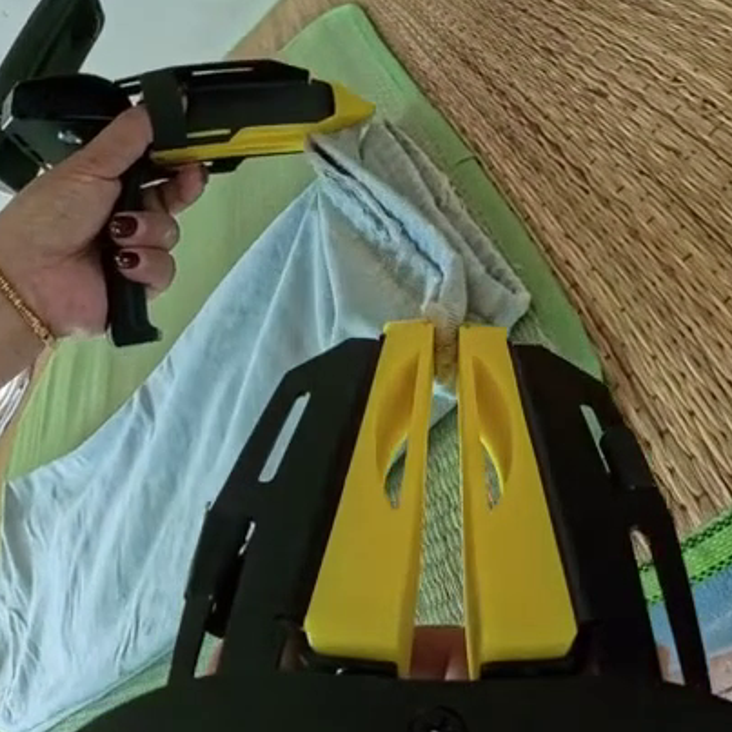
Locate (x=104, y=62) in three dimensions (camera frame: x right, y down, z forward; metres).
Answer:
(-0.656, -0.709, 1.027)

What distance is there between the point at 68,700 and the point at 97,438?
1.140 feet

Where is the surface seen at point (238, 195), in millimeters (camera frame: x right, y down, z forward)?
(-170, -219, 638)

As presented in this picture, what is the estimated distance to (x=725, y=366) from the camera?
7.13 inches

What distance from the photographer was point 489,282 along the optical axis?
0.272 metres

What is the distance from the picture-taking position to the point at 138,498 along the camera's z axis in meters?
0.503

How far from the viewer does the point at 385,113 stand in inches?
18.23

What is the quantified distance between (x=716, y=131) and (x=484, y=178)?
0.159m

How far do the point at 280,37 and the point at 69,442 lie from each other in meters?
0.832

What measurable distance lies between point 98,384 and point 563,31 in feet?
2.640

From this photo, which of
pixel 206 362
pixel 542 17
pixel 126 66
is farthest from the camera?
pixel 126 66

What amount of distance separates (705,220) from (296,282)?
0.997 ft

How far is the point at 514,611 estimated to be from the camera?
0.063 m

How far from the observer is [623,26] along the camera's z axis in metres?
0.279

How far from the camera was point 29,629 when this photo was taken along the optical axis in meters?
0.682

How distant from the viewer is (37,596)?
69.3 cm

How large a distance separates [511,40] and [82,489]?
2.439ft

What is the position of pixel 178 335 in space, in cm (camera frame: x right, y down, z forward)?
(-22.7, -3.5, 60.1)

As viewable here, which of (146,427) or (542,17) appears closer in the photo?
(542,17)

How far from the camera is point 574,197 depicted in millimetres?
272

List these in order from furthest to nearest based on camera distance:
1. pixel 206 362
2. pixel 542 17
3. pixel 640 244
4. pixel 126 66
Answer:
pixel 126 66
pixel 206 362
pixel 542 17
pixel 640 244

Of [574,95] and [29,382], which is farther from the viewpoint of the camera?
[29,382]

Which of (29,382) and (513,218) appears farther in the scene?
(29,382)
